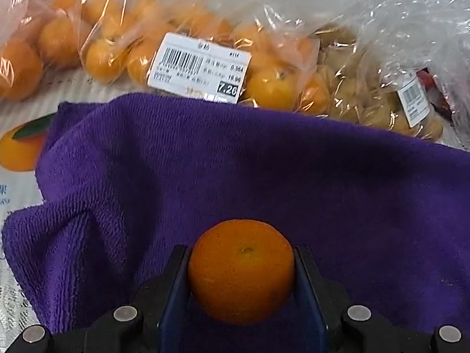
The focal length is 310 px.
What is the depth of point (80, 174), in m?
0.109
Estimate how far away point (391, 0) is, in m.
0.201
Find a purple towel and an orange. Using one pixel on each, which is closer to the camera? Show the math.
Purple towel: at (411, 224), depth ≈ 17.6 cm
Orange: at (241, 263), depth ≈ 10.2 cm
Compare the depths: 10.2 < 17.6
Closer: orange
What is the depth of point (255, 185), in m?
0.162
